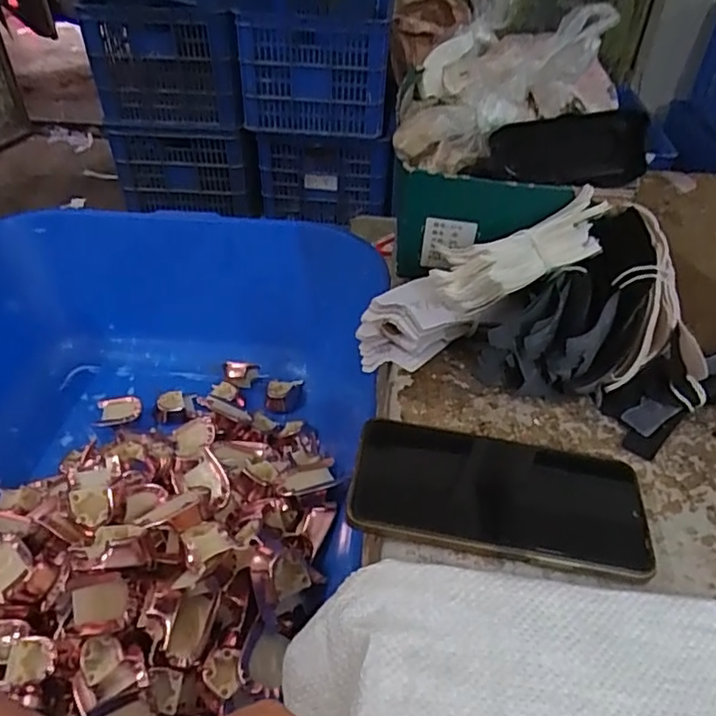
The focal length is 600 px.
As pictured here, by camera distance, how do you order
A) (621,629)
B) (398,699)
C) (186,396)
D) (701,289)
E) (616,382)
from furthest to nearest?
(186,396) → (701,289) → (616,382) → (621,629) → (398,699)

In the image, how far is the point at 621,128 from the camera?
46.3cm

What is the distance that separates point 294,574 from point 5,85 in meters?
2.326

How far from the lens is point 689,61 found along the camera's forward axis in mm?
2275

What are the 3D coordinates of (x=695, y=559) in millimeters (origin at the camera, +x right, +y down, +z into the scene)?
(184, 110, 328)

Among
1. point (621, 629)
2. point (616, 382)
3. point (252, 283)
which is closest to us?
point (621, 629)

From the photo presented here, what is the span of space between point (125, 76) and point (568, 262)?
156.5 centimetres

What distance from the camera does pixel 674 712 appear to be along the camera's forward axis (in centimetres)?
26.5

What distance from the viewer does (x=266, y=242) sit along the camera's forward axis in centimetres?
75.6

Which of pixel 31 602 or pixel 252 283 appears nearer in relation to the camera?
pixel 31 602

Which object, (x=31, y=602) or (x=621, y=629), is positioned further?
(x=31, y=602)

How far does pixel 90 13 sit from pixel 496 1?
149.7 cm

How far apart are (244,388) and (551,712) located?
0.552 metres

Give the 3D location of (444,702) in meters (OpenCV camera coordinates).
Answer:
(0.037, 0.150, 0.262)

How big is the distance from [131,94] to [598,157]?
1.524m

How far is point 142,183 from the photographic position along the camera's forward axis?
193.9 centimetres

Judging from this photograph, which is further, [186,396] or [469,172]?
[186,396]

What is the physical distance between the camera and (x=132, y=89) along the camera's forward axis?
5.326 feet

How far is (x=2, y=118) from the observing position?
213.9 centimetres

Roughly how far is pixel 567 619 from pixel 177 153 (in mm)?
1800

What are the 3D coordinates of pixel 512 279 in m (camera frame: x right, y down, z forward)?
(0.104, -0.053, 0.404)

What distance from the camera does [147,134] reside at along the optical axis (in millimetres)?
1738

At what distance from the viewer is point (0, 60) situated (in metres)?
2.061
